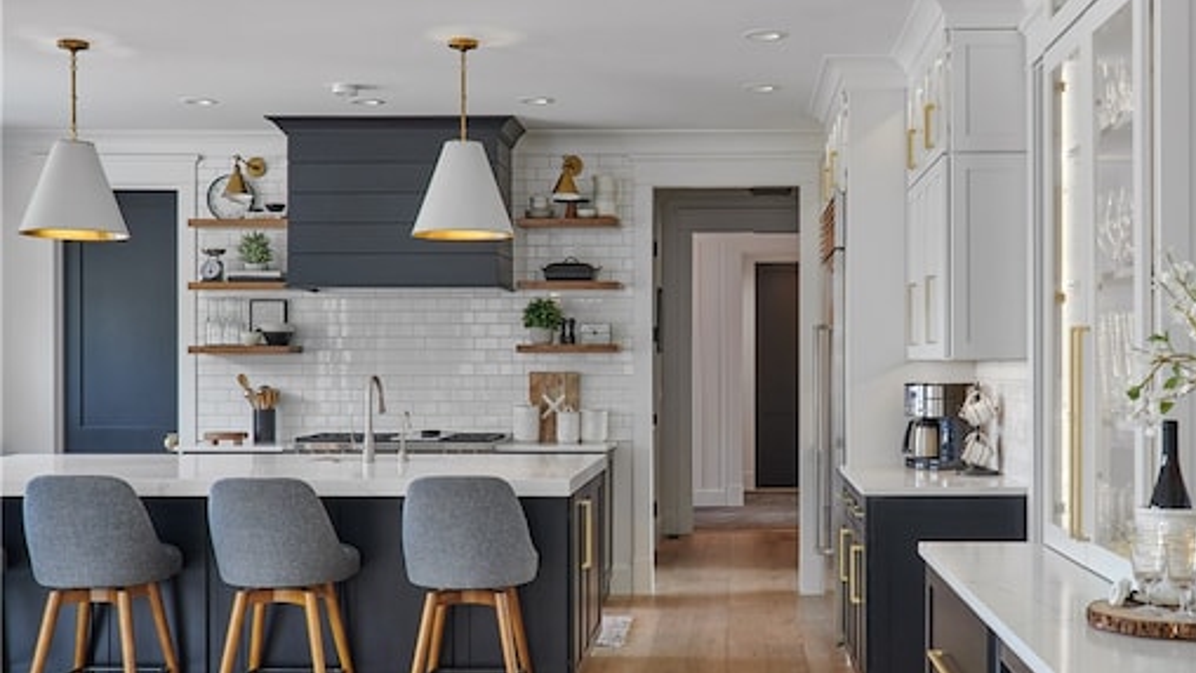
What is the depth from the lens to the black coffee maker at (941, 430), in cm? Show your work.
Edges: (937, 382), (937, 468)
Physical size across the view ≈ 36.3 cm
Size in the image = 468 - 382 = 86 px
Focal length ≈ 1430 px
Depth = focal length × physical size / size in the image = 1430 × 36.3 / 86 = 603.6 cm
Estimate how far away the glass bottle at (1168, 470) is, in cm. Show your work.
Edges: (1177, 420), (1163, 509)
Physical size across the view ≈ 14.6 cm
Size in the image = √((1177 - 1163)² + (509 - 420)²) = 90 px
Depth = focal length × physical size / size in the image = 1430 × 14.6 / 90 = 232.0 cm
